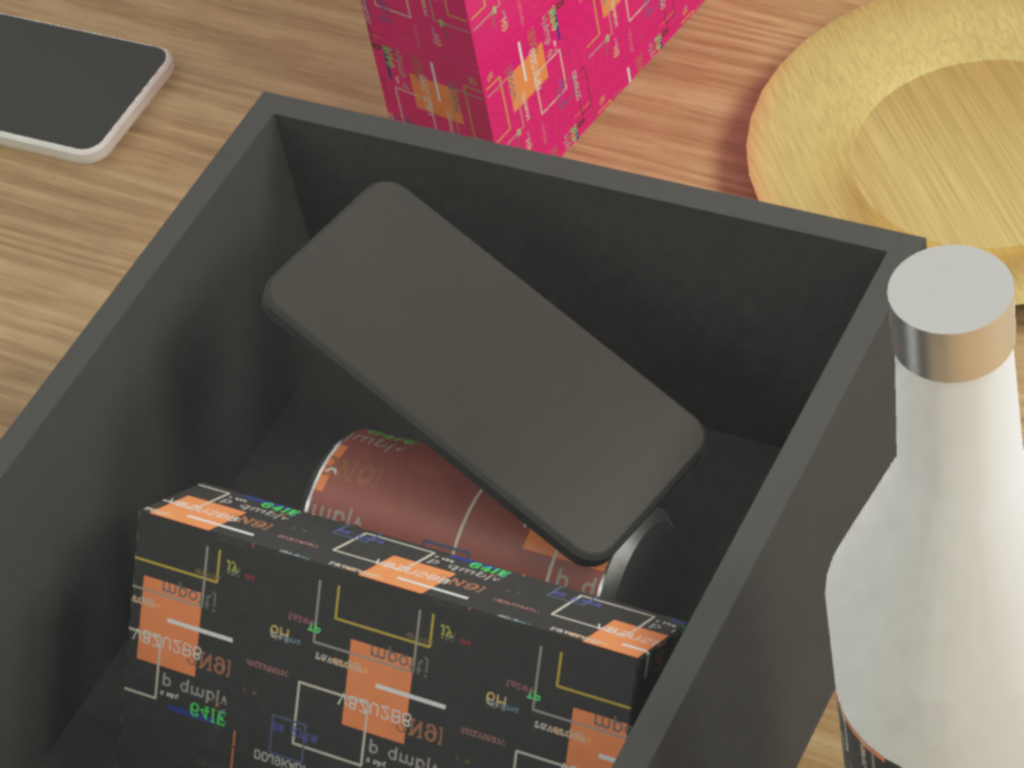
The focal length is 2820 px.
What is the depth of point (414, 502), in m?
0.97
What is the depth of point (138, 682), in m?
0.95
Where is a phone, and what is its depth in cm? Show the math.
Location: (486, 372)
Edges: (317, 234), (655, 507)
Size in the image = √((655 - 317)² + (507 - 234)²) = 434 px
Actual size ≈ 14.9 cm
Distance = focal length · actual size / size in the image = 2820 · 14.9 / 434 = 96.8 cm
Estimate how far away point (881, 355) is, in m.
0.93
